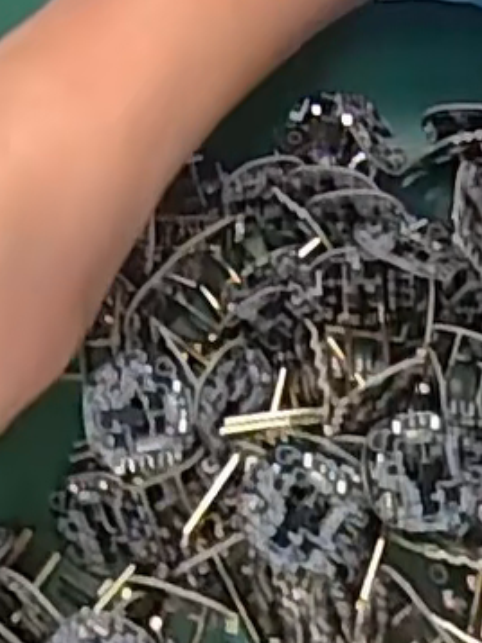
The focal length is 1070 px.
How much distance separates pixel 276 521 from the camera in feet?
0.70

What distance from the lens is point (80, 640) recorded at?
203 mm

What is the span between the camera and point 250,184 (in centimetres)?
25.3

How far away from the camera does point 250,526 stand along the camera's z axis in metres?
0.21

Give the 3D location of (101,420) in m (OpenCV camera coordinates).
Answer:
(-0.029, 0.020, 0.223)

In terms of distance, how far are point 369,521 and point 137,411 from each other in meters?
0.05

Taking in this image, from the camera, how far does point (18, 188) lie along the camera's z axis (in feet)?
0.58

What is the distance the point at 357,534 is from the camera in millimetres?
217

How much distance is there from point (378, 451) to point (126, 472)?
5.1cm

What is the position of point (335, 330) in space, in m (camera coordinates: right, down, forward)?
(0.021, 0.001, 0.250)

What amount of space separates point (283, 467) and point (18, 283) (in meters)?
0.07

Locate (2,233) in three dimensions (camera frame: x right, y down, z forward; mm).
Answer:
(-39, -14, 174)

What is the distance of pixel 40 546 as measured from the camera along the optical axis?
23.5 cm

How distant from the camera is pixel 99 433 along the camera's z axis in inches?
8.78

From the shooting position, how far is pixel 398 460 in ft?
0.72

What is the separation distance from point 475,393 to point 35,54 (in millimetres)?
124
